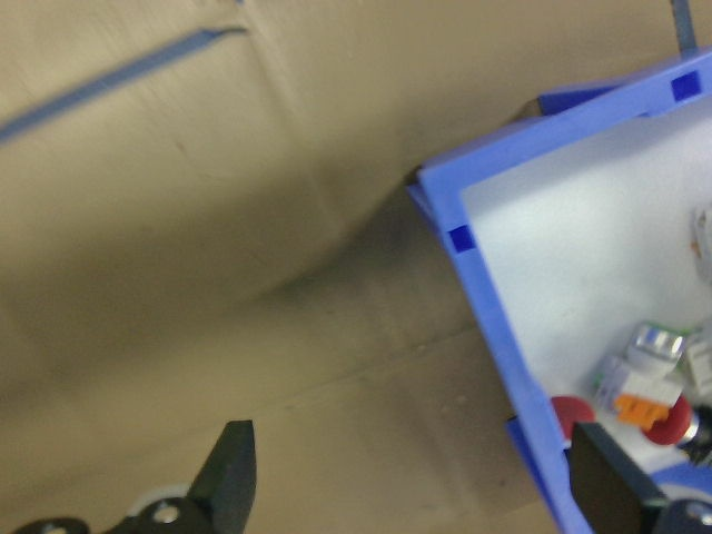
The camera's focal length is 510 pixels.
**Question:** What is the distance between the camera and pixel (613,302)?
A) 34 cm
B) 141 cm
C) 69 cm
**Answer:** A) 34 cm

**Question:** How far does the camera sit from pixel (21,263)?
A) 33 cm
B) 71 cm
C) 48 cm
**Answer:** A) 33 cm

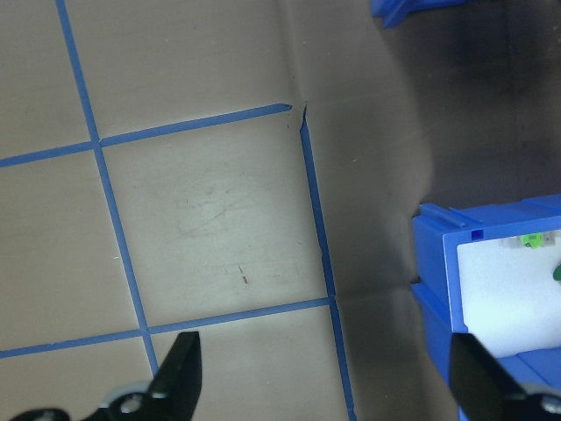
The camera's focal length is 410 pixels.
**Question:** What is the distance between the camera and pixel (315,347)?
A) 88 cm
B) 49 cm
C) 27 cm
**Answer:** B) 49 cm

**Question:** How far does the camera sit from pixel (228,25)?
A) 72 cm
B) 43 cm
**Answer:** B) 43 cm

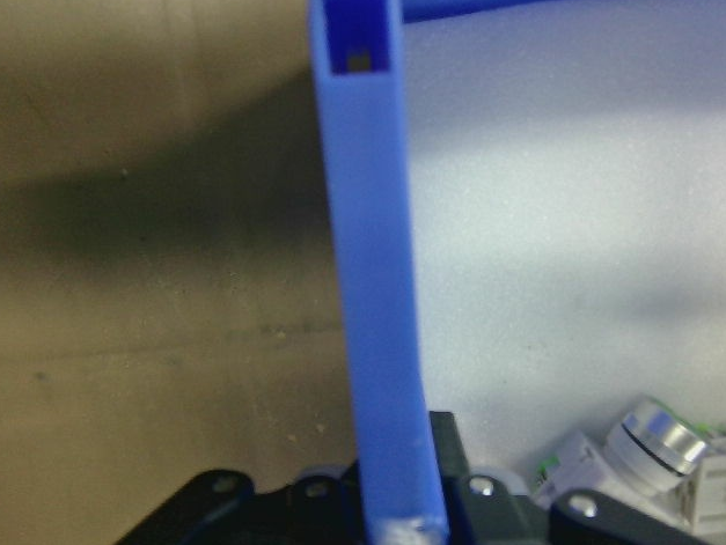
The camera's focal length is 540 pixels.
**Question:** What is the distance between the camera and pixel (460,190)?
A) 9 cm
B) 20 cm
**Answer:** B) 20 cm

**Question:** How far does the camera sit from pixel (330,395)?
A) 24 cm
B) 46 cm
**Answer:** A) 24 cm

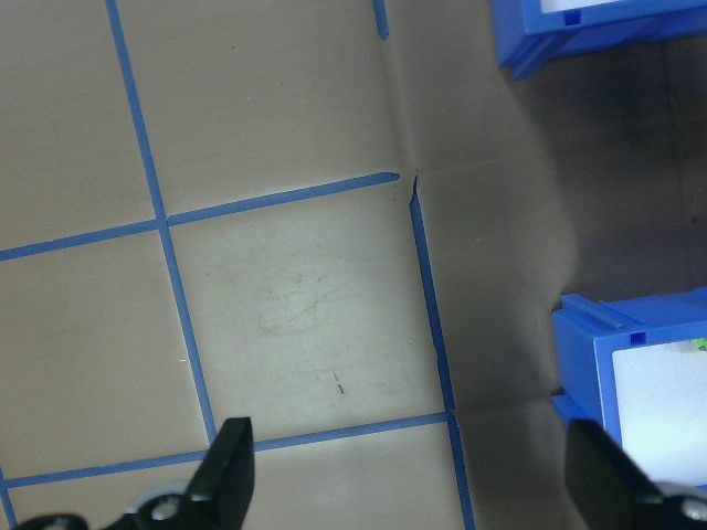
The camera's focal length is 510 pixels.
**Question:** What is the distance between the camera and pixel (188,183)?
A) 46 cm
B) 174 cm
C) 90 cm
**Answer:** A) 46 cm

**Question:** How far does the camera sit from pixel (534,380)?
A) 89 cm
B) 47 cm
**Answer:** B) 47 cm

